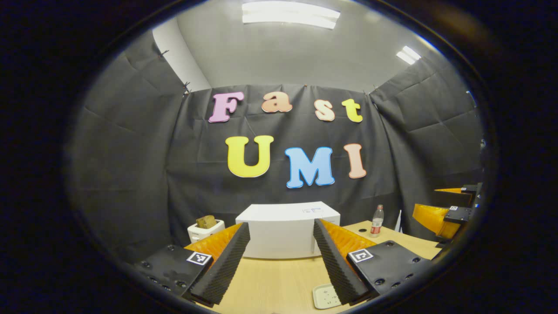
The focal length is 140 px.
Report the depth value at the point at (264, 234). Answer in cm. 49.9
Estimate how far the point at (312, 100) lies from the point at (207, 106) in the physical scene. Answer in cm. 97.4
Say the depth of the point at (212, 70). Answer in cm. 210.6
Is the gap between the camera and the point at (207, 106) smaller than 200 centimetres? yes
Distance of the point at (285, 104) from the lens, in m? 1.131
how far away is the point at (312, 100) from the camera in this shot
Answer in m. 1.159
